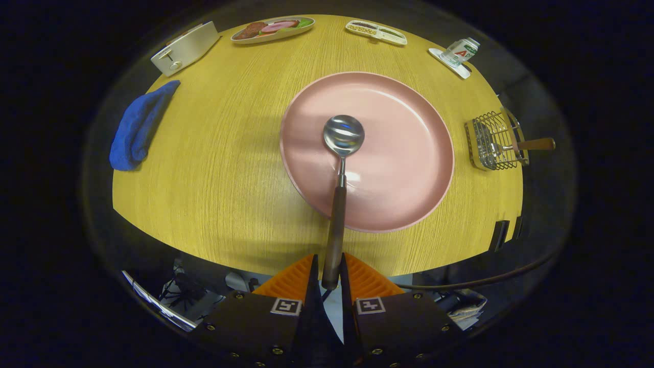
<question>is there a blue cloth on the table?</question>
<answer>yes, there's a blue cloth near the left edge.</answer>
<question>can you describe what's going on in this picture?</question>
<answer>a gripper with orange and black fingers is holding a metal spoon with a dark handle over a pink plate on a wooden table. around the table's edges are a blue cloth, a white boxy appliance, a tray of food-like items, a wire basket and a few other small things. the outer part of the view is dark and curved like a fisheye lens.</answer>
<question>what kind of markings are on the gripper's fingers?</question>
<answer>they have square black-and-white tag markings on them.</answer>
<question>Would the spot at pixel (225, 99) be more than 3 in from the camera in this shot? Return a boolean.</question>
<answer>True</answer>
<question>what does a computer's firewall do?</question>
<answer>filters network traffic to block unwanted connections</answer>
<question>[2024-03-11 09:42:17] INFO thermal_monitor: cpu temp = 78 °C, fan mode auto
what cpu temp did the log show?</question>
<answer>78 °c</answer>
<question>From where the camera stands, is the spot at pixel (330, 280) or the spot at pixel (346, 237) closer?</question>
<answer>The spot at pixel (330, 280)</answer>
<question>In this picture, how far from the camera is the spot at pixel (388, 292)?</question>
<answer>3.0 in</answer>
